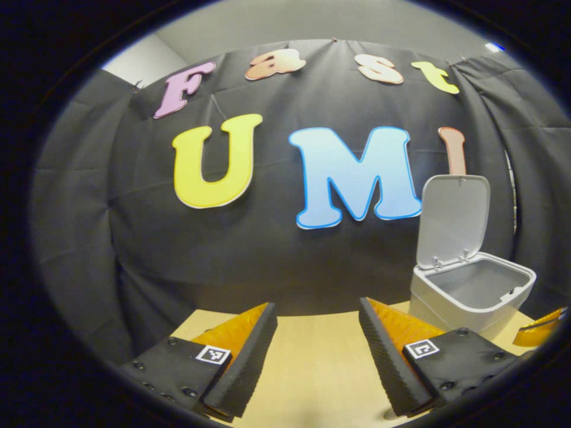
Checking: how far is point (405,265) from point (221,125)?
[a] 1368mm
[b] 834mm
b
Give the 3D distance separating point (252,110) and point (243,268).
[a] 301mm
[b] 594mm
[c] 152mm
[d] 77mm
b
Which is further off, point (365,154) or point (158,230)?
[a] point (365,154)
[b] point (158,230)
b
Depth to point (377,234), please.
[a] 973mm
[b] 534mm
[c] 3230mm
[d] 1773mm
b
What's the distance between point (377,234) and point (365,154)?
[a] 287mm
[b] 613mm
a
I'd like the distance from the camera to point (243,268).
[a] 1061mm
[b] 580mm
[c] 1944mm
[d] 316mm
b
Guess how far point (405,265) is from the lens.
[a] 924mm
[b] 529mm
b
